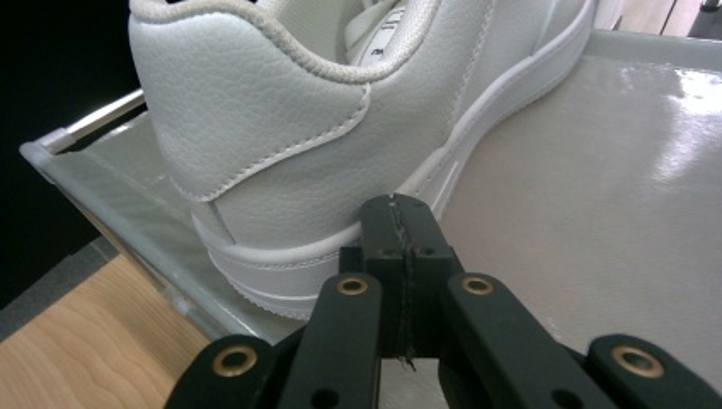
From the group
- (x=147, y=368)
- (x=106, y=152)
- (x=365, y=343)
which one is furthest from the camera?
(x=147, y=368)

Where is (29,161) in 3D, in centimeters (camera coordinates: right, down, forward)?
(-20.7, -2.7, 23.1)

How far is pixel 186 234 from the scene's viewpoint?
16.6 cm

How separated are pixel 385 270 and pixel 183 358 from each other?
12.50 inches

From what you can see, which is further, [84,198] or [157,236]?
[84,198]

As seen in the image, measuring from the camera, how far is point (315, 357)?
0.181 feet

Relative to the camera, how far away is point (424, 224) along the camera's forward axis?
0.300 feet

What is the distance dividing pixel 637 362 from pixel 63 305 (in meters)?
0.489

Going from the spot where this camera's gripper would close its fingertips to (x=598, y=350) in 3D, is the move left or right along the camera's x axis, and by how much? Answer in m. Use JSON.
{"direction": "right", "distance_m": 0.028}

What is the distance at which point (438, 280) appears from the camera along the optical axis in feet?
0.258

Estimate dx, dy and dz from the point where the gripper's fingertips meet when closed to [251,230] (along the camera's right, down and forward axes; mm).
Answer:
(-43, 2, 5)

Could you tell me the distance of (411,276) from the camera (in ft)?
0.259

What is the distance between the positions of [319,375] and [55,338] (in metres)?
0.438

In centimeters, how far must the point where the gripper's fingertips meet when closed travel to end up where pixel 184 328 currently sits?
31.0

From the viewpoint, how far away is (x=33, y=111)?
0.820 metres

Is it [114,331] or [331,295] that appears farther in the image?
[114,331]

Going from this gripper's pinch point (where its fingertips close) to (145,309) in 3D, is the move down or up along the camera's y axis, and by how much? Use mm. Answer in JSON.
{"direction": "down", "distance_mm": 98}

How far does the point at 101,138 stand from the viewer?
0.239 meters

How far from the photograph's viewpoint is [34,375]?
33.5cm

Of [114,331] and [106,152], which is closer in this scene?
[106,152]

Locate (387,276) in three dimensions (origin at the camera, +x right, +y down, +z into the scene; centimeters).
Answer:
(0.6, 1.6, 7.9)

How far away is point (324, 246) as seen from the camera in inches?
4.13

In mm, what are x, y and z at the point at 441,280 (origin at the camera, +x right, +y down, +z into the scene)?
(17, 16, 79)

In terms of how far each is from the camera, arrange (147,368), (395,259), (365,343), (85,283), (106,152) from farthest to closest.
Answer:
(85,283) > (147,368) > (106,152) > (395,259) > (365,343)

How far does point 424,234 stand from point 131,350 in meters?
0.360

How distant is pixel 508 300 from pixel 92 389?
0.387 m
